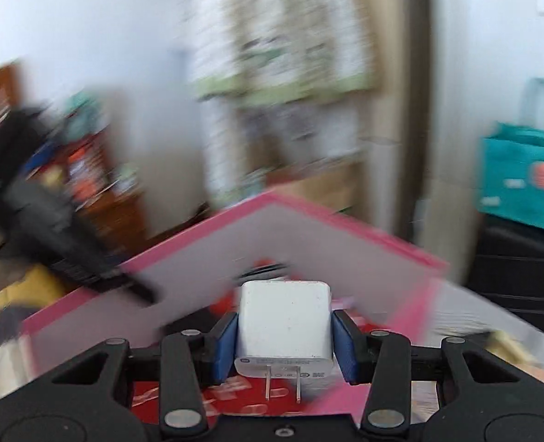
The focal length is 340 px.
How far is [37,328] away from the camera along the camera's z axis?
24.6cm

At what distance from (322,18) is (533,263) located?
909 mm

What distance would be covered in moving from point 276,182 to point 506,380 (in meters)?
1.20

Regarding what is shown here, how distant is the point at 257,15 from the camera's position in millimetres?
812

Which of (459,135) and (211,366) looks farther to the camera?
(459,135)

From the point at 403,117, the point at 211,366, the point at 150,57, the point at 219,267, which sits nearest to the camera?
the point at 211,366

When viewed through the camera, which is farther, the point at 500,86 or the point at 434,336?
the point at 500,86

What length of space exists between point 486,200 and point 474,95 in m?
0.31

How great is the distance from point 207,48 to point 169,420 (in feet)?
2.94

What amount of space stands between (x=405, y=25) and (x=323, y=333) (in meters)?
1.18

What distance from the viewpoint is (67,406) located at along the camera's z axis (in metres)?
0.05

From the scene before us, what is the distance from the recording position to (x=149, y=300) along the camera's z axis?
1.041ft

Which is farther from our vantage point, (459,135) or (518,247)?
(459,135)

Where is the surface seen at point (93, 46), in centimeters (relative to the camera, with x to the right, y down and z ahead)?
(-70.8, -70.0, 110.4)

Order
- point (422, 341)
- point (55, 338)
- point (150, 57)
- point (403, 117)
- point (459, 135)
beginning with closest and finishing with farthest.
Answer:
1. point (55, 338)
2. point (422, 341)
3. point (459, 135)
4. point (403, 117)
5. point (150, 57)

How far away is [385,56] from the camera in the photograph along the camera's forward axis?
1.04m

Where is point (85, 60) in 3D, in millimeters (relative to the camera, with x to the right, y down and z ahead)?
(-738, -645, 1108)

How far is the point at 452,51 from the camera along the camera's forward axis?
78.1 centimetres

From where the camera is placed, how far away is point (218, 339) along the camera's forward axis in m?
0.10

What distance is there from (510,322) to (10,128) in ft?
1.63

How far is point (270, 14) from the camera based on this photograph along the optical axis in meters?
0.82

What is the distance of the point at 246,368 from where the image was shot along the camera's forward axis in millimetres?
121

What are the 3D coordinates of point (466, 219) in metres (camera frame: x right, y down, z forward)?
(0.620, -0.013, 0.976)
